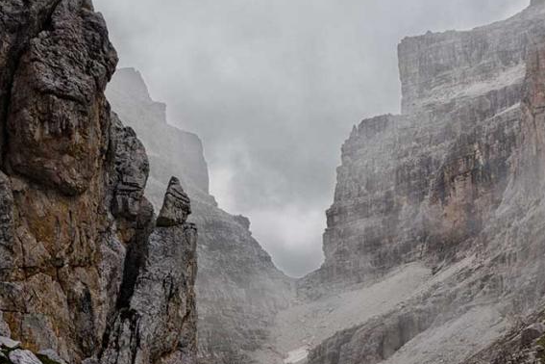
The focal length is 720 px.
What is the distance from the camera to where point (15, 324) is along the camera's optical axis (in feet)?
222

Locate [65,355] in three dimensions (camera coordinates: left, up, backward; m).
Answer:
(20.35, -17.10, -70.23)

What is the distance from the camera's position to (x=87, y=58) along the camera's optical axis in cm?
7958

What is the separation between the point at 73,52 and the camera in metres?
77.8

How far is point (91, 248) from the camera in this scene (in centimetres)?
7829

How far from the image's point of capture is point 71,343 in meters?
72.7

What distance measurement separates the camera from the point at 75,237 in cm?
7617

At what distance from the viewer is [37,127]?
240 ft

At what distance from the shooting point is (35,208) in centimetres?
7335

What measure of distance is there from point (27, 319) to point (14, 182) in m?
13.9

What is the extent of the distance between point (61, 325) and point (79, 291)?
4.16m

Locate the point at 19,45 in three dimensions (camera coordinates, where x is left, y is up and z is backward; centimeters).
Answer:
(2653, 1426, -7530)

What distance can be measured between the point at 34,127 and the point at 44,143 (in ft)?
6.09

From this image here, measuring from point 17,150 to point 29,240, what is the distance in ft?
30.3

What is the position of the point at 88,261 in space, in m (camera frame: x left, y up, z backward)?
(19.91, -8.62, -77.58)

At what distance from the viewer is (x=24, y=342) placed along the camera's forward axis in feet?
220

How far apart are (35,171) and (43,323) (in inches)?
605

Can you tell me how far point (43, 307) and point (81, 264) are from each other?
22.6 feet
